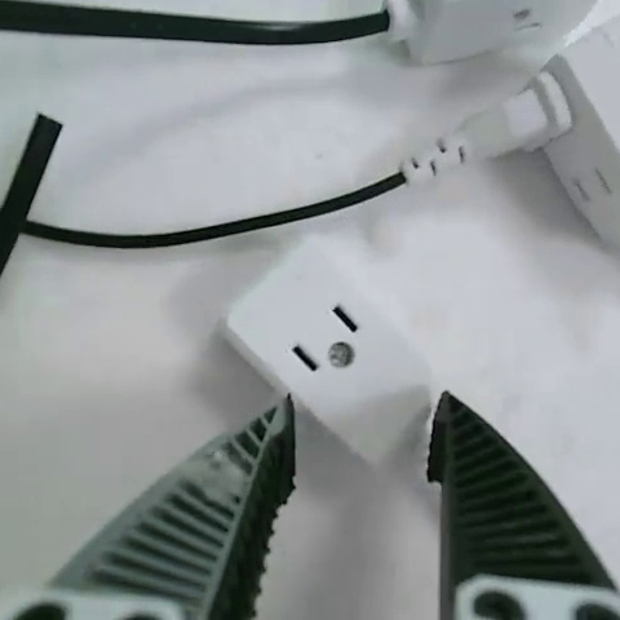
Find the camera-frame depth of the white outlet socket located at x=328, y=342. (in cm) Its depth is about 13.4 cm.
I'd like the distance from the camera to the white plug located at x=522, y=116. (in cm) Estimated at 14.7 cm.
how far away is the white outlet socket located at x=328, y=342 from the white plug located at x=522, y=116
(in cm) I'd say 7.5 cm.
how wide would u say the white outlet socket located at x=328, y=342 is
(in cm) Close to 2.8 cm.
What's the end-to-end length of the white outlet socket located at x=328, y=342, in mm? That's around 50 mm.
